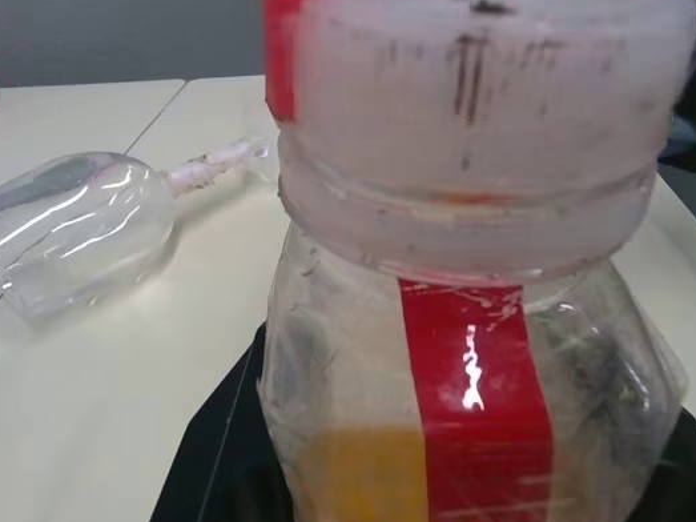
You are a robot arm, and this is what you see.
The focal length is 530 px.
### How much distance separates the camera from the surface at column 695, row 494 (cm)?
Somewhere near 5.8 cm.

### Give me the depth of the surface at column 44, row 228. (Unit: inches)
Estimated at 9.9 in.

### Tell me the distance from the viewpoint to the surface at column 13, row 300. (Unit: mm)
Roughly 256 mm.

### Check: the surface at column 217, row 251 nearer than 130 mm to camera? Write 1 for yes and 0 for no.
0

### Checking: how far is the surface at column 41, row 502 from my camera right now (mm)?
191 mm from the camera.

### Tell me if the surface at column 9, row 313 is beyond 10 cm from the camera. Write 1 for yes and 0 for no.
1

